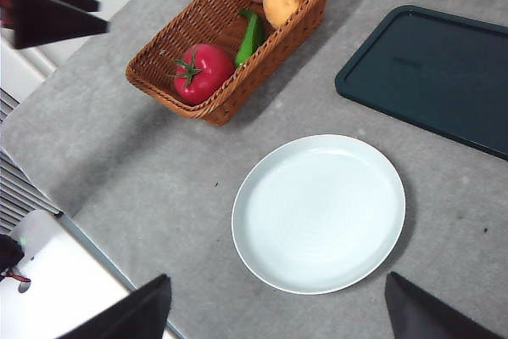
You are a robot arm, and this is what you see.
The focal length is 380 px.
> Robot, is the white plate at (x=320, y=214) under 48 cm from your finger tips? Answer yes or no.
Yes.
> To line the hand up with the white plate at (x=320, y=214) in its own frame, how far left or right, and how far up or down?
Right 4.4 cm; down 9.6 cm.
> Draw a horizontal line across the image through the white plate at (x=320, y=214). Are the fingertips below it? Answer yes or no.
Yes.
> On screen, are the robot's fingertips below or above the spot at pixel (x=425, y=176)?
Below.
